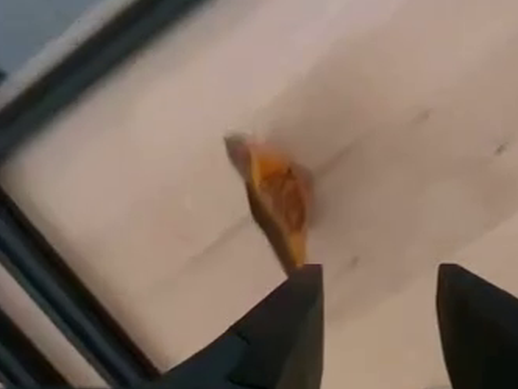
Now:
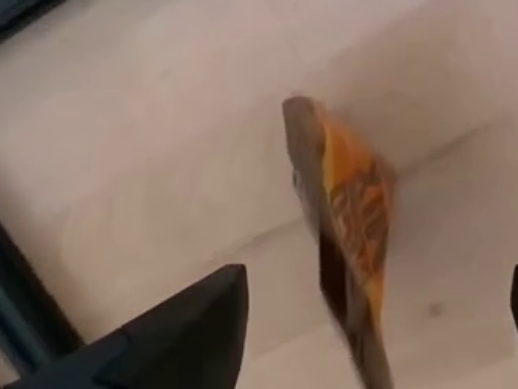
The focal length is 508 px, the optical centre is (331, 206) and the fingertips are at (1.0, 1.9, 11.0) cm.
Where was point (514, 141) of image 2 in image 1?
[381, 144]
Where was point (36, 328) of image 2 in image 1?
[87, 316]
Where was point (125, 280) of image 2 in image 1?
[140, 275]
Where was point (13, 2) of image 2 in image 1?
[51, 102]
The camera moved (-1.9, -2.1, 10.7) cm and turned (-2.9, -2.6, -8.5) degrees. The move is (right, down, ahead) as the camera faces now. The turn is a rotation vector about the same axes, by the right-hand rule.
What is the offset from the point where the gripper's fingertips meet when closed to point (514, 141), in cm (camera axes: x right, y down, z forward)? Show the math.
Match in image 1: (381, 144)
Lens distortion: small
With the camera's turn undone = (381, 144) rotated by (2.9, 2.6, 8.5) degrees = (415, 127)
Disparity in x = 415 - 514 = -99 px
Pixels from centre = 415 - 331 = 84 px
Depth = (focal length * move right - pixels from centre * move ahead) / disparity = (508 * (-1.9) - 84 * 10.7) / (-99) = (-965.2 - 898.8) / (-99) = -1864 / (-99) = 18.8 cm
Right of the camera = (x - centre x) * depth / focal length = (514 - 331) * 18.8 / 508 = 6.8 cm
Down from the camera = (y - centre y) * depth / focal length = (141 - 206) * 18.8 / 508 = -2.4 cm
From the fingertips = (right, down, depth) - fingertips = (6.8, -2.4, 18.8) - (1.0, 1.9, 11.0) = (5.8, -4.3, 7.8) cm
Between the fingers? no
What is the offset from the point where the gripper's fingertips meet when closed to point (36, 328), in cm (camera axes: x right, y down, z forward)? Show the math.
Match in image 1: (87, 316)
Lens distortion: small
With the camera's turn undone = (87, 316) rotated by (2.9, 2.6, 8.5) degrees = (105, 253)
Disparity in y = 253 - 328 = -75 px
Pixels from centre = 253 - 206 = 47 px
Depth = (focal length * move down - pixels from centre * move ahead) / disparity = (508 * (-2.1) - 47 * 10.7) / (-75) = (-1066.8 - 502.9) / (-75) = -1569.7 / (-75) = 20.9 cm
Right of the camera: about -12.3 cm
Down from the camera: about 5.1 cm
From the fingertips = (right, down, depth) - fingertips = (-12.3, 5.1, 20.9) - (1.0, 1.9, 11.0) = (-13.3, 3.2, 9.9) cm
Between the fingers? no
